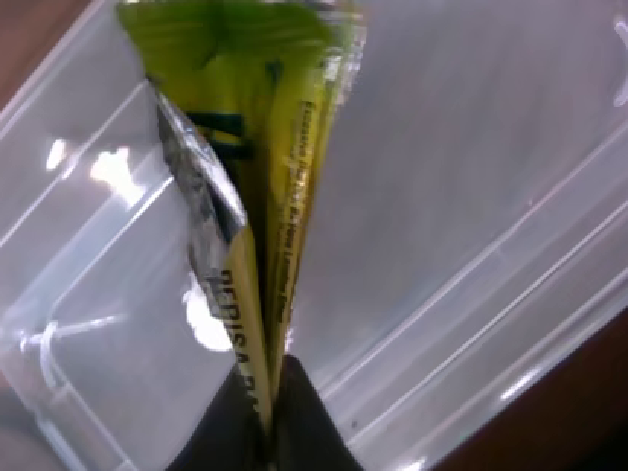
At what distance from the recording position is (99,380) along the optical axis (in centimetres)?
22.2

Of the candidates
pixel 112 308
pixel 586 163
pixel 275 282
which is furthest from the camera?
pixel 112 308

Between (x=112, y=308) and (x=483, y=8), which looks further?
(x=112, y=308)

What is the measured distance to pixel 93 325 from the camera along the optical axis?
0.733ft

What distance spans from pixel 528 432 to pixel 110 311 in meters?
0.18

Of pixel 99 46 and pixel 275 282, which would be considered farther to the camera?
pixel 99 46

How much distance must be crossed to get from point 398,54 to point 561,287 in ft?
0.37

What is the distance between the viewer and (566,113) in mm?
197

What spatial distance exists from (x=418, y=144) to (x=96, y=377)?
17.7cm

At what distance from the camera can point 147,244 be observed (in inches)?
8.71

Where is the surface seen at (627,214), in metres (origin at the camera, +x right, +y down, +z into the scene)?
(0.116, -0.008, 0.196)

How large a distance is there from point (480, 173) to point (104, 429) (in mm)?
199

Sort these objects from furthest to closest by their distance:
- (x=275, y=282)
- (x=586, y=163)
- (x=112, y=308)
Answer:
(x=112, y=308) → (x=586, y=163) → (x=275, y=282)

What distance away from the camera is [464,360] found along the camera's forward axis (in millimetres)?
205

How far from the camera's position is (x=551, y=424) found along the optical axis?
0.20 meters

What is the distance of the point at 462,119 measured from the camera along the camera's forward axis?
20.2 cm

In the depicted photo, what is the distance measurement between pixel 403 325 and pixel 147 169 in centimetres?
13.3

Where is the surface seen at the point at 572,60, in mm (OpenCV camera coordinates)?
(97, -67, 196)

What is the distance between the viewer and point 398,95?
20.6 centimetres

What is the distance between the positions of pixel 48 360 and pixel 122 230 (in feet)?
0.24

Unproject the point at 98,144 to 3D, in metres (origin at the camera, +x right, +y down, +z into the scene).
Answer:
(-0.104, -0.044, 0.228)

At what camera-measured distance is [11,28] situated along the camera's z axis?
23.6 cm

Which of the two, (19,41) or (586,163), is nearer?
(586,163)
